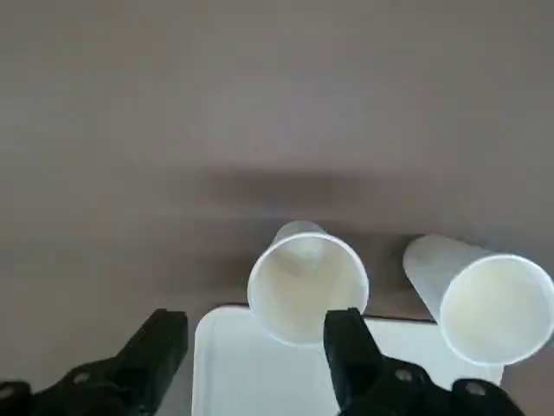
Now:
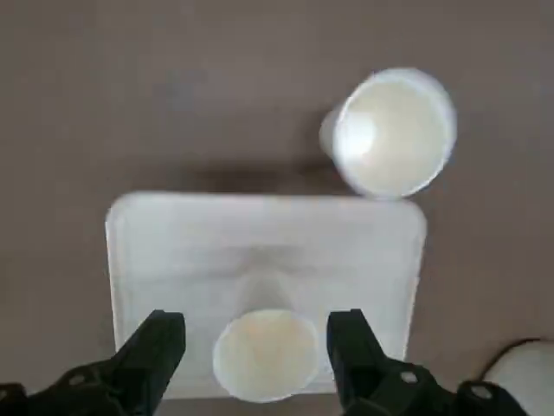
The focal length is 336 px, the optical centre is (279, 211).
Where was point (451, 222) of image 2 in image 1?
hidden
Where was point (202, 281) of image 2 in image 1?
[276, 391]
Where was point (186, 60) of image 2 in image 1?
[282, 198]
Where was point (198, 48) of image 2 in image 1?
[294, 189]
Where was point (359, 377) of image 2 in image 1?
on the gripper
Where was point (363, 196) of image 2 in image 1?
[437, 324]
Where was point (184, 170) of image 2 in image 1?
hidden
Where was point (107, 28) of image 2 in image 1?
[218, 170]
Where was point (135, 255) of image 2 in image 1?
[218, 363]
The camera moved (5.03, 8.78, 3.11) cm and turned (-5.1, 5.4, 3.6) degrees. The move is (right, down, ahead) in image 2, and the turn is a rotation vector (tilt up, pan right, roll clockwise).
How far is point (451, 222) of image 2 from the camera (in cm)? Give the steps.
Match in image 1: hidden, so can't triangulate
Depth by eye ~ 34.0 cm
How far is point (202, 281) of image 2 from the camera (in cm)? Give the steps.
Match in image 1: (276, 391)
Lens distortion: small
With the camera's turn undone = (276, 391) rotated by (5.1, -5.4, -3.6) degrees = (255, 356)
Disparity in y = 356 - 281 = 75 px
Pixels from centre = 356 - 211 = 145 px
Depth = (focal length * move down - pixels from centre * move ahead) / disparity = (336 * 8.78 - 145 * 3.11) / 75 = (2950.08 - 450.95) / 75 = 2499.13 / 75 = 33.3 cm
